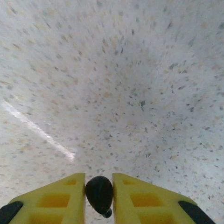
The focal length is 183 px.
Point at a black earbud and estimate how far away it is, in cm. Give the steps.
Pixel: (99, 194)
Endpoints: (99, 176), (99, 213)
Span in pixels = 213 - 176 = 37 px
Physical span ≈ 1.7 cm
Depth = focal length * physical span / span in pixels = 183 * 1.7 / 37 = 8.4 cm
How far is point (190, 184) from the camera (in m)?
0.147
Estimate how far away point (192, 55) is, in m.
0.119
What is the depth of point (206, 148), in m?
0.137
